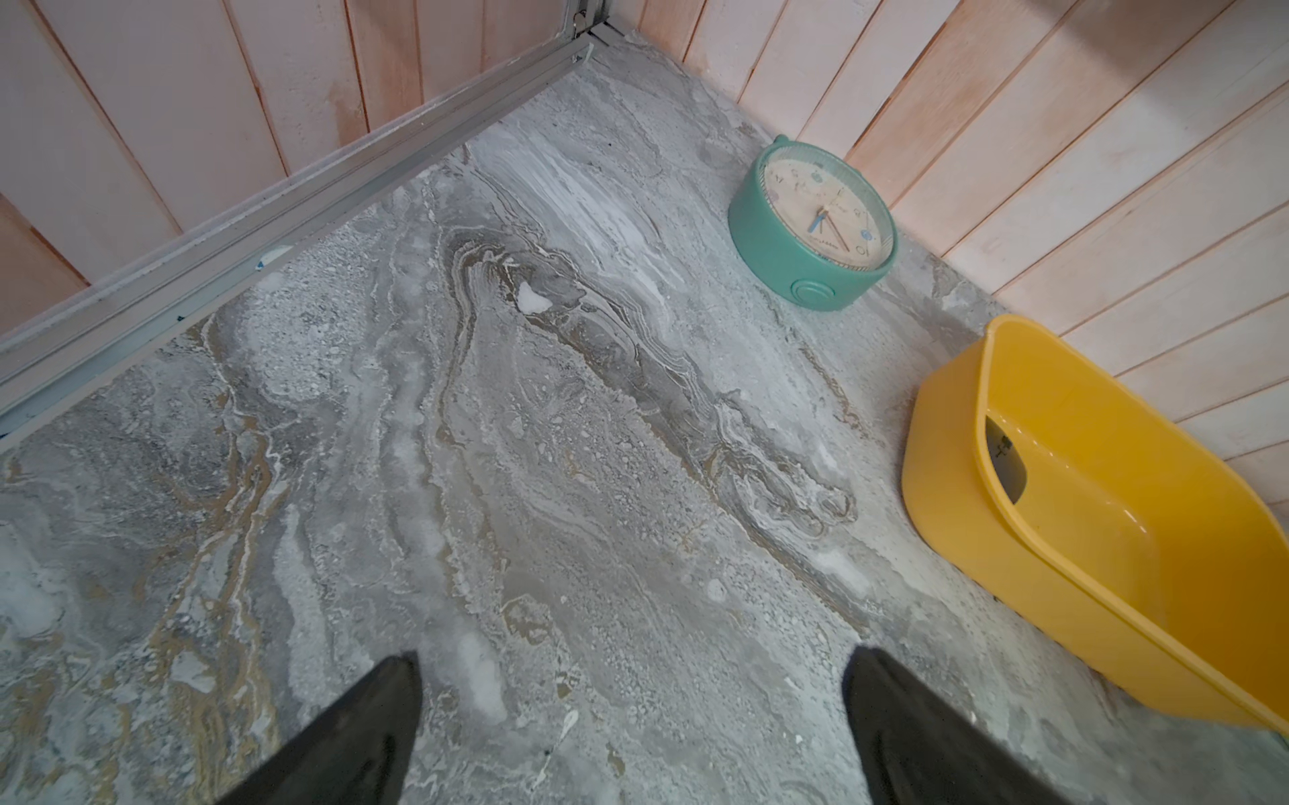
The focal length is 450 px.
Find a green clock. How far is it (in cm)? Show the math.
Position in the image: (812, 227)
Endpoints: (750, 167), (869, 286)
Size in the image = √((869 − 750)² + (286 − 167)²) = 168 px
Real size ≈ 11.4 cm
Distance = focal length × real size ÷ size in the image = 450 × 11.4 ÷ 168 = 30.5 cm
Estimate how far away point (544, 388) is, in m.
0.238
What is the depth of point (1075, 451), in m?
0.326
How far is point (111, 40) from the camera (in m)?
0.191
